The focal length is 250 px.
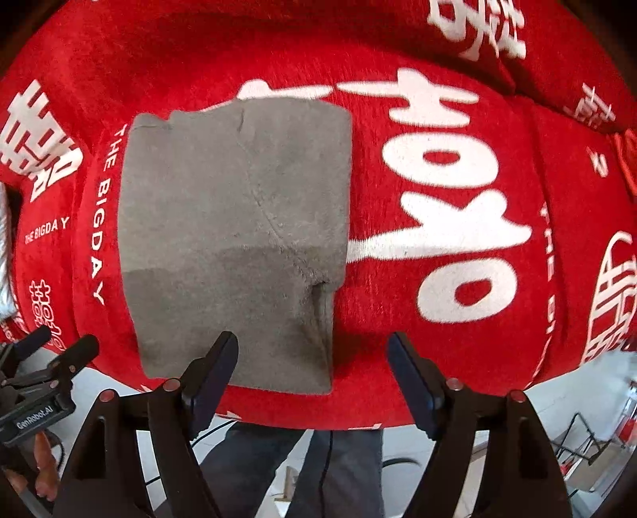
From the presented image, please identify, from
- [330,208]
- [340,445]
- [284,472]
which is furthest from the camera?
[284,472]

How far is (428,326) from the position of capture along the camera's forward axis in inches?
8.18

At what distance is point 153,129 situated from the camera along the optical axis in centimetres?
19.8

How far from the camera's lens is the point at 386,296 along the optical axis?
211 mm

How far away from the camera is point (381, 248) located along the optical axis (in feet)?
0.694

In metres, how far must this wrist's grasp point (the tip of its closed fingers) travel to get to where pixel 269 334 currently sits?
0.067

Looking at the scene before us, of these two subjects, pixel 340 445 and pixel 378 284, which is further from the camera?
pixel 340 445

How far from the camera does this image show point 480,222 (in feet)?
0.665

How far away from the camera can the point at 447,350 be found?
20.7 centimetres

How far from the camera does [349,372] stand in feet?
0.724

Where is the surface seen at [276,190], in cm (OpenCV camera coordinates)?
(-2.9, -6.3, 18.1)

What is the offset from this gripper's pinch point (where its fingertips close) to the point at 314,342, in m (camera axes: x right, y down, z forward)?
(0.000, 0.018, 0.052)

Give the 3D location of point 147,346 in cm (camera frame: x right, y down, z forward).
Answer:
(-17.1, 7.7, 20.0)

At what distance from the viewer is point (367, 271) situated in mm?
213

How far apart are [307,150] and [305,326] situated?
14.0cm

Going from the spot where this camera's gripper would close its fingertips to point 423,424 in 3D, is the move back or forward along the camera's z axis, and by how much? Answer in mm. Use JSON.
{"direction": "back", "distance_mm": 61}

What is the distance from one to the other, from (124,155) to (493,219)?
1.652 ft

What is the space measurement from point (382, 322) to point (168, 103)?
41.7cm

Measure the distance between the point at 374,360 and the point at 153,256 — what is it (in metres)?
0.224

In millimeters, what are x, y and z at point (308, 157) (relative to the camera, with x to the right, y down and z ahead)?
(-4, -91, 182)

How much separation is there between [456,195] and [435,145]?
0.059 m

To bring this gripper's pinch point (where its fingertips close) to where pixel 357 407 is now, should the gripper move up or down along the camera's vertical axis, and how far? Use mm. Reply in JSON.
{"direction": "down", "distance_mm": 111}

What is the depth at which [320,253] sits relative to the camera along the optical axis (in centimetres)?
17.2

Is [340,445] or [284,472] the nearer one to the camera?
[340,445]

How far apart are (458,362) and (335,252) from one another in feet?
0.573

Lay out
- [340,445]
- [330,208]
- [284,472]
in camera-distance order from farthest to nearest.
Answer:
1. [284,472]
2. [340,445]
3. [330,208]
